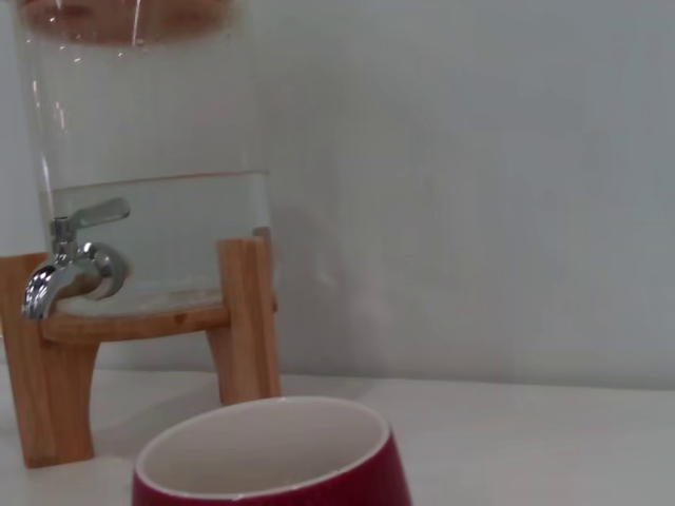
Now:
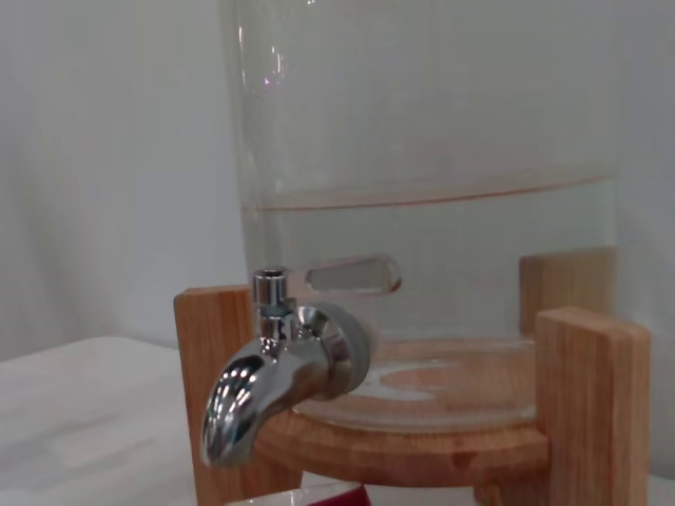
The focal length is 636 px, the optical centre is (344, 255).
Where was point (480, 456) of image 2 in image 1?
[189, 316]
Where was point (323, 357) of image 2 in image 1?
[95, 269]
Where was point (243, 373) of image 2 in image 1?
[42, 276]
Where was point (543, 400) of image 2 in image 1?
[223, 285]
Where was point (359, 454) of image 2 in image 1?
[119, 325]
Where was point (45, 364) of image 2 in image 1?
out of view
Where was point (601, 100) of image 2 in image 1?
[287, 138]
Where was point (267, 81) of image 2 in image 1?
[54, 115]
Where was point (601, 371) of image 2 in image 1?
[243, 259]
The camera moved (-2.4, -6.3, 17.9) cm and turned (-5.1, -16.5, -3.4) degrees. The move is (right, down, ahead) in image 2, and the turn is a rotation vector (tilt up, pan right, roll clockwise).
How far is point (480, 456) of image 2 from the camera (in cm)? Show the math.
Match in image 1: (189, 316)
Lens distortion: small
Without the rotation = (189, 316) rotated by (5.1, 16.5, 3.4) degrees = (374, 254)
Shift in y = 254 - 456 = -202 px
Pixels from centre = 254 - 255 = -1 px
Depth = (focal length * move down - pixels from centre * move ahead) / shift = (636 * (-6.3) - (-1) * 17.9) / (-202) = (-4006.8 - (-17.9)) / (-202) = -3988.9 / (-202) = 19.7 cm
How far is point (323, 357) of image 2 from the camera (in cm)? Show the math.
Match in image 1: (95, 269)
Lens distortion: small
Without the rotation = (95, 269) rotated by (5.1, 16.5, 3.4) degrees = (291, 204)
Shift in y = 204 - 357 = -153 px
Pixels from centre = 204 - 255 = -51 px
Depth = (focal length * move down - pixels from centre * move ahead) / shift = (636 * (-6.3) - (-51) * 17.9) / (-153) = (-4006.8 - (-912.9)) / (-153) = -3093.9 / (-153) = 20.2 cm
